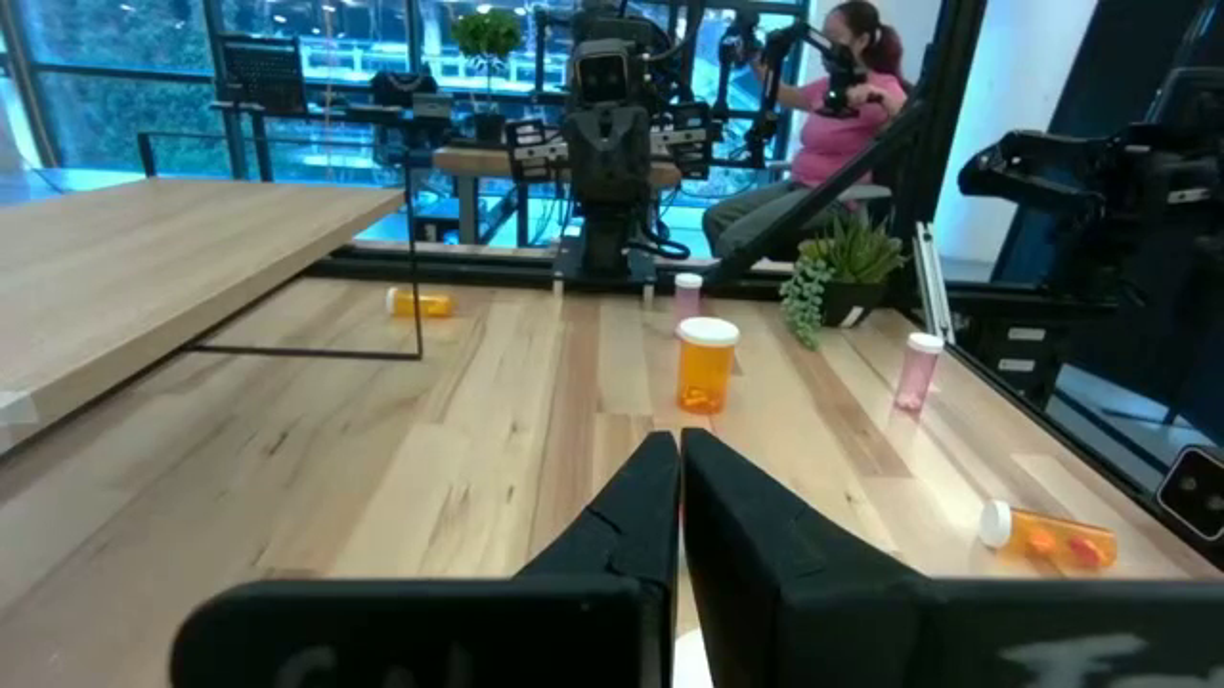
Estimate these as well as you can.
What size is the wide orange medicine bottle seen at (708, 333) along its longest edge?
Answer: about 3.0 in
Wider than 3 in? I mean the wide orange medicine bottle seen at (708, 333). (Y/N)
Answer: N
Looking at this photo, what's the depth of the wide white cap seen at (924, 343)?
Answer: about 19.6 in
